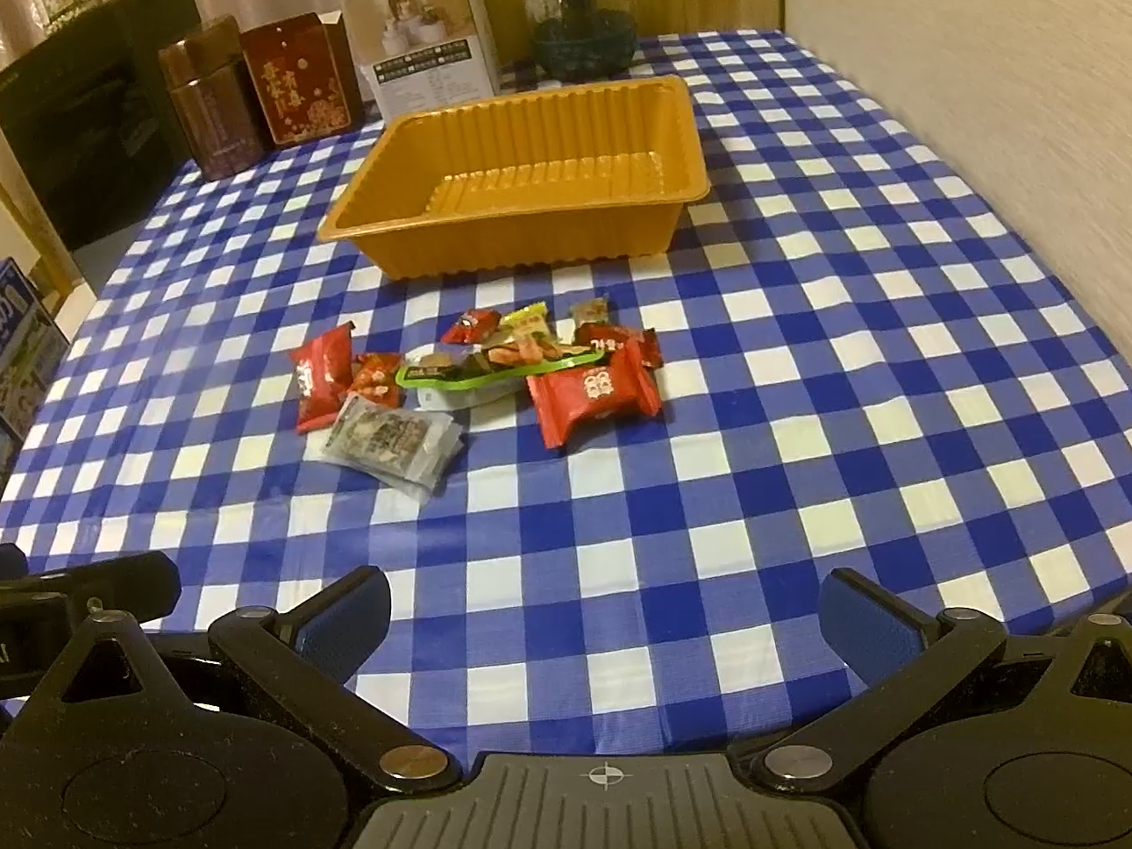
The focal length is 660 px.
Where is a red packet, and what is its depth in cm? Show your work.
Position in the image: (614, 388)
Opposite edges: (537, 410), (649, 375)
Size in the image = sqrt((649 - 537)^2 + (410 - 375)^2) = 117 px
True size ≈ 6.3 cm
Depth = focal length * true size / size in the image = 660 * 6.3 / 117 = 35.5 cm
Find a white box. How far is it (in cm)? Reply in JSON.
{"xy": [414, 16], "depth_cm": 57.9}
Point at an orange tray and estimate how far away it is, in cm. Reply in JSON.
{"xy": [574, 171], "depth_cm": 55.3}
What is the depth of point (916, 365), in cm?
36.1
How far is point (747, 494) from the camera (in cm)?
32.0
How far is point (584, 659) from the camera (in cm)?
27.3
